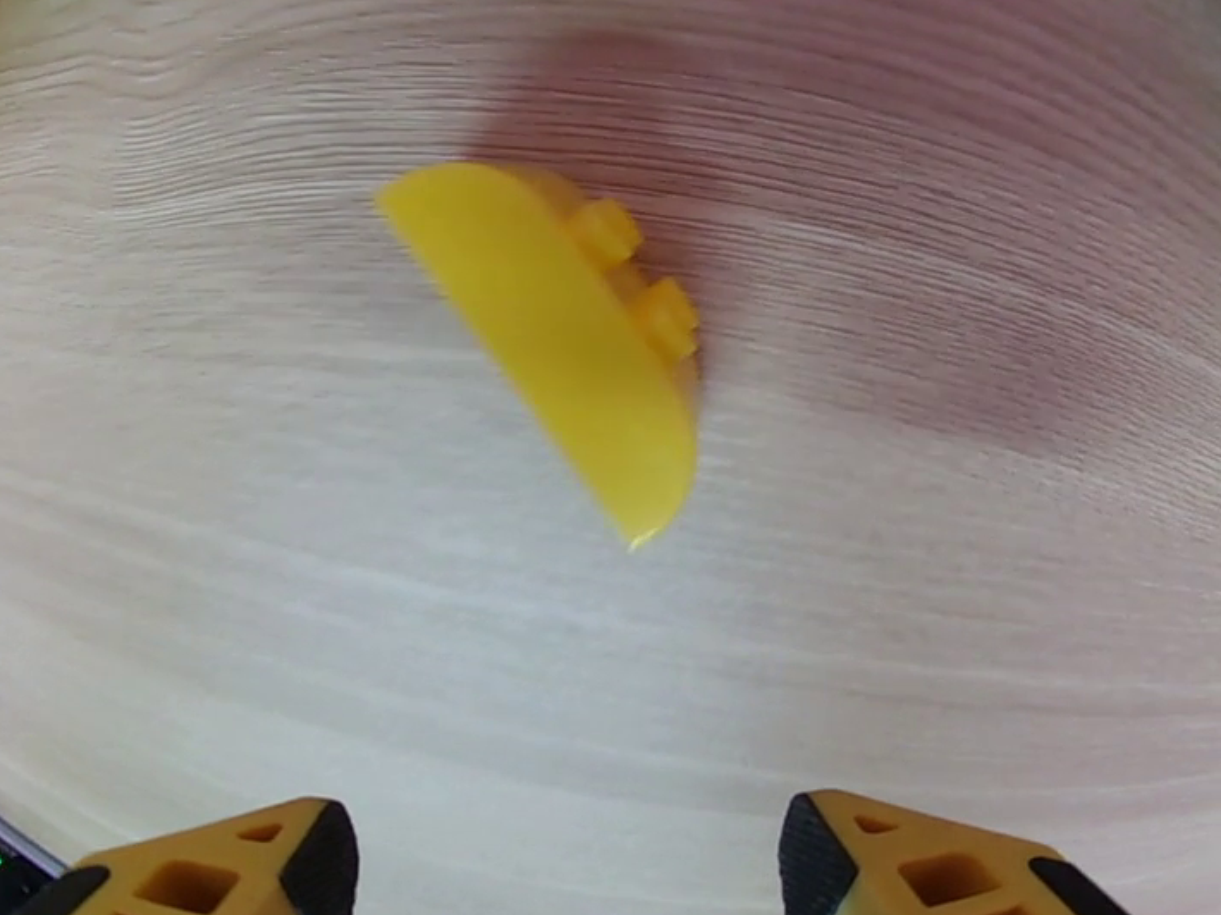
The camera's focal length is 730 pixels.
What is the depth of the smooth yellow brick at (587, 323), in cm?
9.9
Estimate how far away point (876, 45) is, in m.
0.09
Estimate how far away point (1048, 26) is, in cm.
8.3
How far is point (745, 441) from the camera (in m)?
0.13
